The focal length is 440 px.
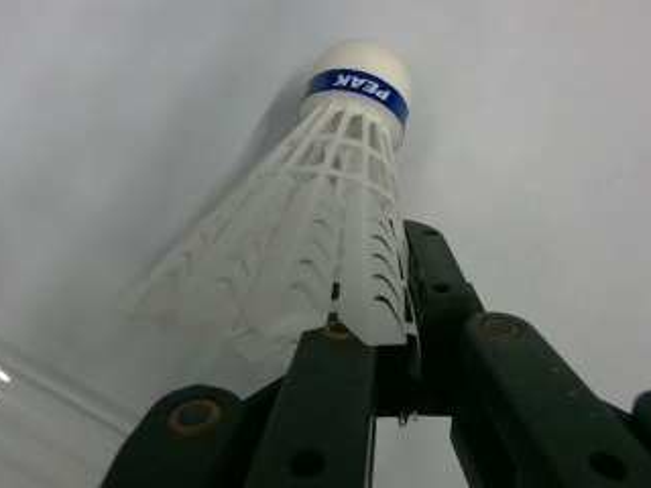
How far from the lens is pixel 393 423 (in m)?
0.14

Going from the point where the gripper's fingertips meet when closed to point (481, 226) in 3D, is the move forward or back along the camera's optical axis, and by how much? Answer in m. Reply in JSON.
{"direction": "forward", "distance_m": 0.024}

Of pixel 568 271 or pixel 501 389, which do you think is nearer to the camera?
pixel 501 389

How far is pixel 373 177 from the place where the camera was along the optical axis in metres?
0.09

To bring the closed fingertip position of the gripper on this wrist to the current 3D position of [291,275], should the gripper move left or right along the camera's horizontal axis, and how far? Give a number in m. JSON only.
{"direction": "left", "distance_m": 0.023}

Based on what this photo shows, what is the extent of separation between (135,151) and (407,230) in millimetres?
82

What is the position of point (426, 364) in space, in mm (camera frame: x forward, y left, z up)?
(77, -18, -21)

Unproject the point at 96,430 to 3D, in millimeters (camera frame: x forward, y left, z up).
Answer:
(136, 68, -56)

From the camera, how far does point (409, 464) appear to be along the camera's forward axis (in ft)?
0.45

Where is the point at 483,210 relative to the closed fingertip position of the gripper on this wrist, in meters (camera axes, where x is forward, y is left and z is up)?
(0.024, -0.032, 0.012)

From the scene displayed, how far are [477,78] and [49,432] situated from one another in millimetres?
167

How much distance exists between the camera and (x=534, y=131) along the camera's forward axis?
13.3 centimetres

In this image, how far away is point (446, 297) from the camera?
0.08m

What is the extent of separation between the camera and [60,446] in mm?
136

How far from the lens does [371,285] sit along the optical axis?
8.1 centimetres

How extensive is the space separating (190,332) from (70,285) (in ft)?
0.12

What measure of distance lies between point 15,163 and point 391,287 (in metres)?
0.12

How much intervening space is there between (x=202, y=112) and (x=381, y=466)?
121 millimetres

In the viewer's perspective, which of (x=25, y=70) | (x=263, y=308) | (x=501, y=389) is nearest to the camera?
(x=501, y=389)

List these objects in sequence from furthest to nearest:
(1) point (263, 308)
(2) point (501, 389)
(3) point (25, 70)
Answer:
(3) point (25, 70) > (1) point (263, 308) > (2) point (501, 389)

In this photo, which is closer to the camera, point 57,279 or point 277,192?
point 277,192

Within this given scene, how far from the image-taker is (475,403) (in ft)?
0.23

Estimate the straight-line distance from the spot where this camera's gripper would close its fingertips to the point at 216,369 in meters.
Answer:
0.06

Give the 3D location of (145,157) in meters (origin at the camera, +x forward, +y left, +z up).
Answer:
(0.132, 0.052, 0.025)

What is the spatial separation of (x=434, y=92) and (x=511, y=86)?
2.5cm

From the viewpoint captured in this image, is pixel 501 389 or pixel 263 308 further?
pixel 263 308

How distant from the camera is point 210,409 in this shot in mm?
61
